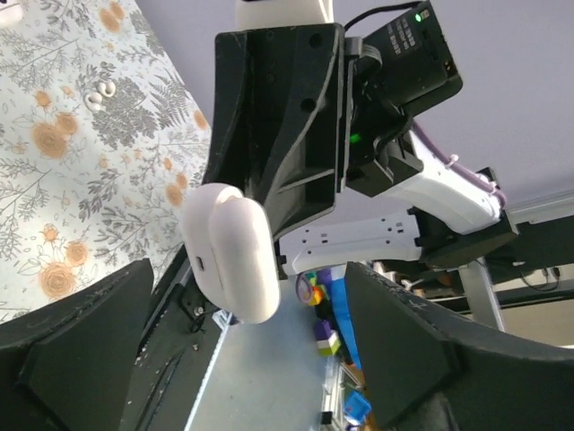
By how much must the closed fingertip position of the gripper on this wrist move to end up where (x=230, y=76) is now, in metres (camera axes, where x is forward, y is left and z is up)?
(0.064, 0.015, 0.097)

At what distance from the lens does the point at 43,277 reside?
0.39 meters

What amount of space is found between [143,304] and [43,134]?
0.41 meters

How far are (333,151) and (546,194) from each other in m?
0.77

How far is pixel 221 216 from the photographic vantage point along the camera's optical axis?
0.14 m

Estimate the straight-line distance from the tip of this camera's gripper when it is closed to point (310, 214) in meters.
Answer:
0.08

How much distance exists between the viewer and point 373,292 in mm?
118

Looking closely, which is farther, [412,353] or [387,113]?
[387,113]

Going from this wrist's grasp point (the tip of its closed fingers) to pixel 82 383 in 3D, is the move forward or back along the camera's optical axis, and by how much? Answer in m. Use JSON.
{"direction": "back", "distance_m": 0.063}

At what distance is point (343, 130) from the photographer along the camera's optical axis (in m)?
0.23

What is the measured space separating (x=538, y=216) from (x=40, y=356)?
94.5cm

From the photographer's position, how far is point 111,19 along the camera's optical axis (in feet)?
2.02

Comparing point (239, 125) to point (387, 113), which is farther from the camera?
point (387, 113)

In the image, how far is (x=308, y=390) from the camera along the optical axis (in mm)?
852

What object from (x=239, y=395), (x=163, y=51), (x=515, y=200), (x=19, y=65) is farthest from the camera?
(x=515, y=200)

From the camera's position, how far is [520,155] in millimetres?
777

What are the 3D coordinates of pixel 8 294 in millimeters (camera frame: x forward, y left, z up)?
(351, 273, -78)

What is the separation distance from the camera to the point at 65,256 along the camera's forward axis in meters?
0.42

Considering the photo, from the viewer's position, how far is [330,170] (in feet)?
0.73

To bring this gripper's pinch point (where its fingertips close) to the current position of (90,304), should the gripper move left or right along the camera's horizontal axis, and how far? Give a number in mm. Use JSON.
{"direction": "left", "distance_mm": 33}

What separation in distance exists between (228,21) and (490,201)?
0.55m

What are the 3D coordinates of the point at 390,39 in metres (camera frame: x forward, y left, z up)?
(0.269, -0.069, 0.119)

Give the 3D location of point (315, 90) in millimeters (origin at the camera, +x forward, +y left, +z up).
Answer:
(196, -14, 63)

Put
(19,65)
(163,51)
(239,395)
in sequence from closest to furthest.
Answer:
(19,65)
(239,395)
(163,51)

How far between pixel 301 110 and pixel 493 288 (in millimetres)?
1054

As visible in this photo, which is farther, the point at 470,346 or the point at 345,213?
the point at 345,213

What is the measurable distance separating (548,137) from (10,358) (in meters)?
0.88
